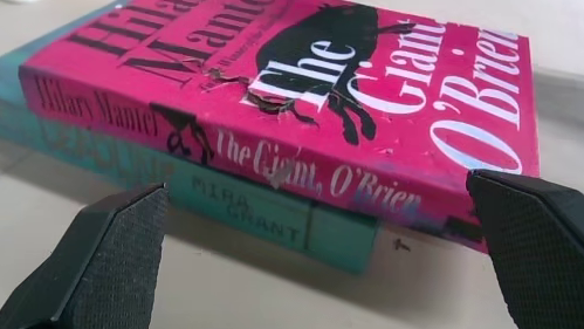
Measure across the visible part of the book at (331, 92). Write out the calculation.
Real size ≈ 23.3 cm
Edges: (89, 21), (538, 153)
Apparent size = √((538 − 89)² + (153 − 21)²) = 468 px
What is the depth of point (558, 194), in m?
0.08
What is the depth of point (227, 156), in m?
0.20
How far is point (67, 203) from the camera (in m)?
0.22
